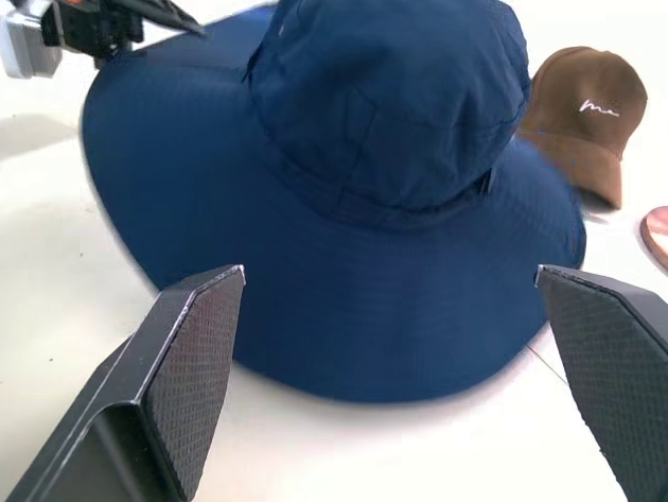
The photo places the point at x=666, y=247 at a depth of 0.401 meters.
A straight line from the point at x=666, y=247 to the point at x=168, y=446 would be 0.484 meters long.
Comparing the point at x=168, y=446 and the point at x=585, y=327, the more distant object is the point at x=585, y=327.
Between the point at x=224, y=291 and the point at x=656, y=340, the object deeper in the scene is the point at x=224, y=291.
The point at x=576, y=347 sits 0.088 meters from the camera.
The estimated depth of the point at x=599, y=287 from the camera is 0.080 meters.
The distance separating the point at x=656, y=340 and the point at x=576, y=347 is roughly 0.023 meters.
